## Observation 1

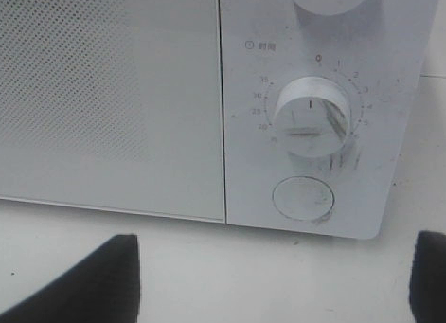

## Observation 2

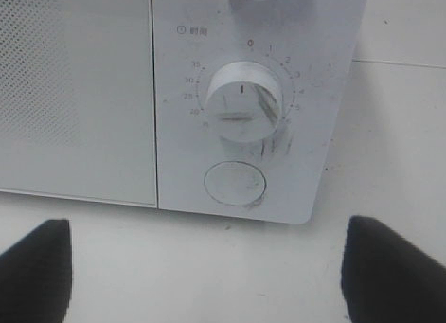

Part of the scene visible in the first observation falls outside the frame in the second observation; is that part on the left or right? Left
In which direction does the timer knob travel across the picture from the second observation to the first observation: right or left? Right
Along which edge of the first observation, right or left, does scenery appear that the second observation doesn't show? Left
